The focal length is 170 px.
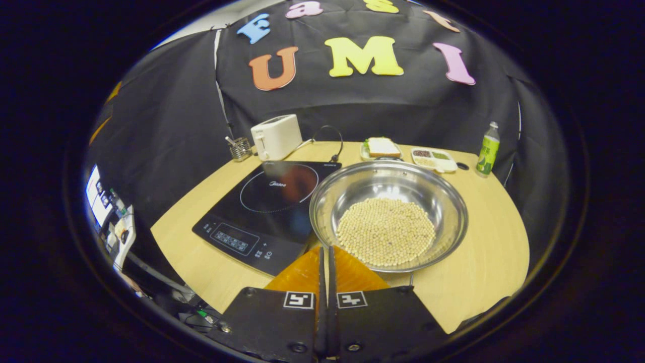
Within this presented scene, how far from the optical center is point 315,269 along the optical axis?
0.107m

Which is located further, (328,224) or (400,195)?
(400,195)

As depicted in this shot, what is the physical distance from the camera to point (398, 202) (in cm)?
31.6

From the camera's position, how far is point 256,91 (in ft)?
2.325

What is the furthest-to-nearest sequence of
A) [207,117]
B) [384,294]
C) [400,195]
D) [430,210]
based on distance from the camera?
1. [207,117]
2. [400,195]
3. [430,210]
4. [384,294]

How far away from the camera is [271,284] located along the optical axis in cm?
8.3

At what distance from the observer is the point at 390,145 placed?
543mm

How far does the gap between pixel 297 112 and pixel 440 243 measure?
857 millimetres

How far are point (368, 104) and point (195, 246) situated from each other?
88.9 cm

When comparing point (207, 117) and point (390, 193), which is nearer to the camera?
point (390, 193)

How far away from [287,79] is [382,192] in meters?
0.788

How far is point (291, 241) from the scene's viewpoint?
24.2 cm

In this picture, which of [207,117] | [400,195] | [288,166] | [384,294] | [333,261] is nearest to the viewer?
[384,294]

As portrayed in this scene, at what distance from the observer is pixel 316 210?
277mm

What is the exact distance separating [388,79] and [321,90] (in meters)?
0.335

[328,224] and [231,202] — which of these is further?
[231,202]

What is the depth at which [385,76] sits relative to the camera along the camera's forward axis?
0.548 meters

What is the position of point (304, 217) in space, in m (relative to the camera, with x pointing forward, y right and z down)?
(0.285, -0.035, 0.065)

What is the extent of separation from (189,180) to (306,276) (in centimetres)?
121.5

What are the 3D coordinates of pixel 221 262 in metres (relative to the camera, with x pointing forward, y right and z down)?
(0.251, -0.212, 0.181)

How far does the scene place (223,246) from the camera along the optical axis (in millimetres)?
231

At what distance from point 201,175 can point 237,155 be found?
23.36 inches

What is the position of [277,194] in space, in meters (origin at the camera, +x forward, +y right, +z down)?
(0.351, -0.103, 0.022)
